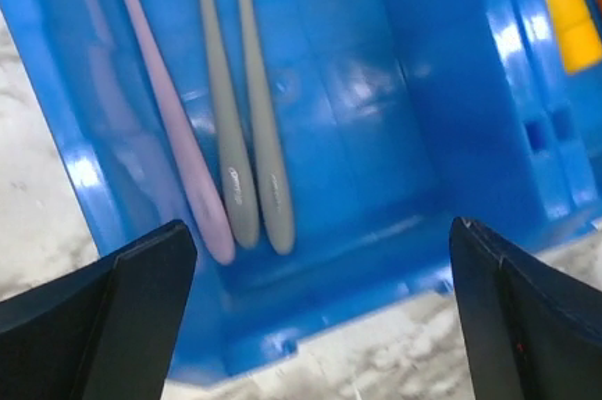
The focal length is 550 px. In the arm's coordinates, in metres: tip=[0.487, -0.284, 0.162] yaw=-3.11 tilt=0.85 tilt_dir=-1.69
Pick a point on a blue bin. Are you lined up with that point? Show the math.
Blue bin: pixel (384, 31)
Where the gripper would land if it went straight down: (287, 191)
Offset right in the image ≈ 0.051 m
Offset up in the image ≈ 0.082 m
Image right, in the arm's axes = (cos(yaw), sin(yaw)) = (cos(-3.11), sin(-3.11)) = (-1.000, -0.032)
Image up, in the arm's axes = (-sin(yaw), cos(yaw)) = (0.032, -1.000)
Move = offset right × image right + offset up × image up = 0.051 × (-1.000, -0.032) + 0.082 × (0.032, -1.000) = (-0.048, -0.084) m
New position = tip + move = (0.487, -0.284) + (-0.048, -0.084) = (0.439, -0.368) m
Length of the move = √((-0.048)² + (-0.084)²) = 0.097 m
Lined up (within 0.02 m)? 0.097 ≥ 0.02, so no
